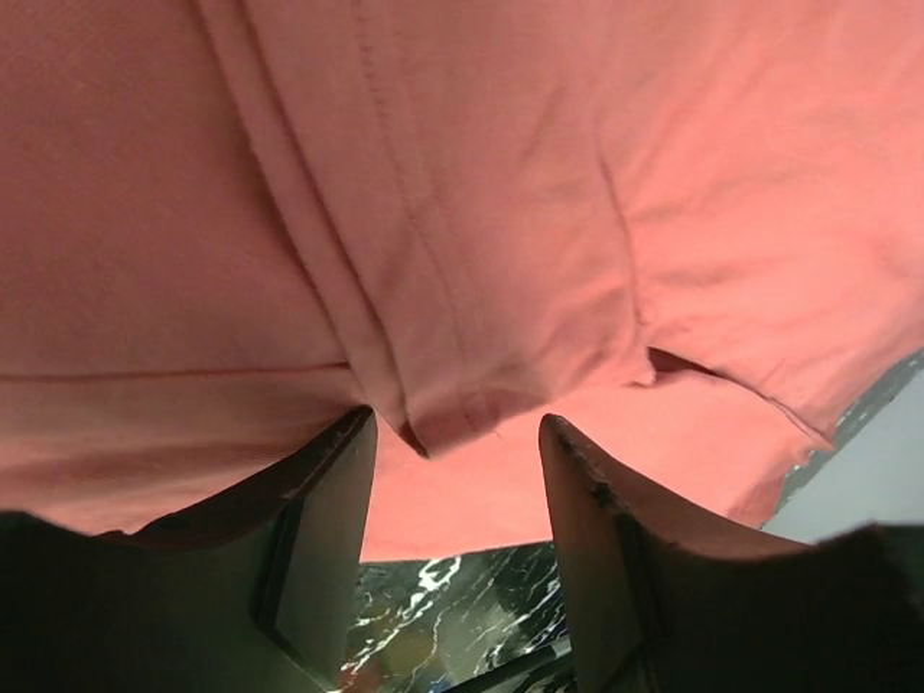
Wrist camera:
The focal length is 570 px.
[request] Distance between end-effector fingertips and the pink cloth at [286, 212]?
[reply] 0.073 meters
